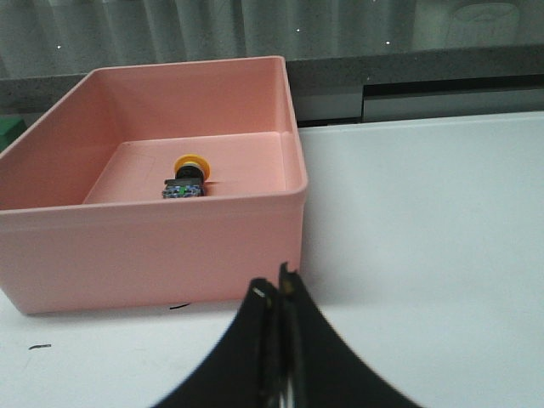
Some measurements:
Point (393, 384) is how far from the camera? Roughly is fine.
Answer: 26 centimeters
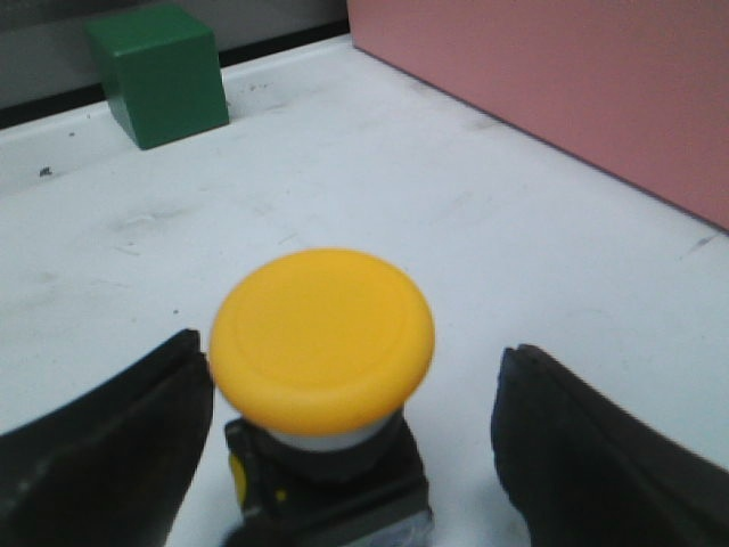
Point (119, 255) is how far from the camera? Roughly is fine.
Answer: 22 centimeters
